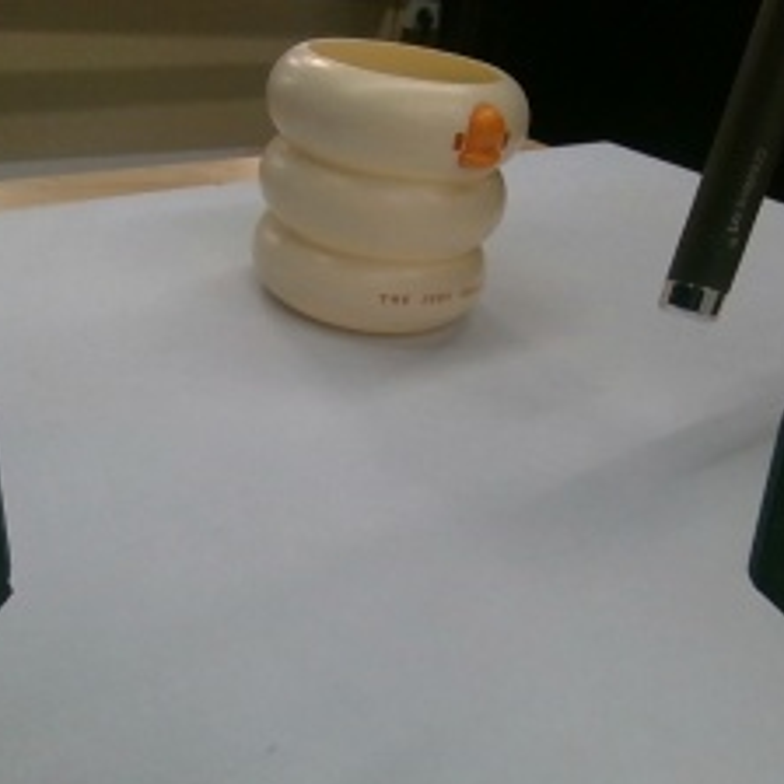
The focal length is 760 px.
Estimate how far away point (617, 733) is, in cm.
16.9
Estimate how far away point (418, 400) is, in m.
0.274
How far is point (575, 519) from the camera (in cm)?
22.9
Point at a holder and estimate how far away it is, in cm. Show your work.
Position in the image: (390, 187)
Edge pixels: (262, 170), (501, 205)
Span in pixels = sqrt((501 - 262)^2 + (205 - 170)^2) = 242 px
Actual span ≈ 9.5 cm
Distance from the camera = focal length * actual span / span in pixels = 760 * 9.5 / 242 = 29.8 cm
